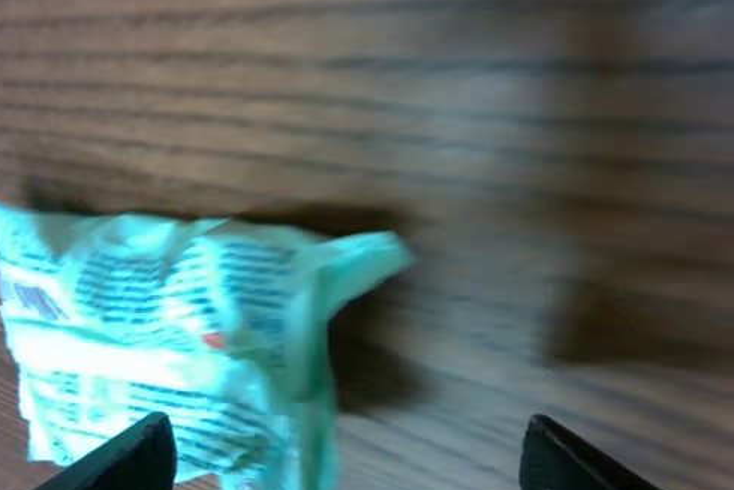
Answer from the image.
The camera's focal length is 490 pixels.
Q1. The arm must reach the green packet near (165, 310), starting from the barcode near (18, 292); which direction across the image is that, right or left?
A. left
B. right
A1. B

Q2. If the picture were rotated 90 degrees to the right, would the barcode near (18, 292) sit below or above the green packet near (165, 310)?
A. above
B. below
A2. A

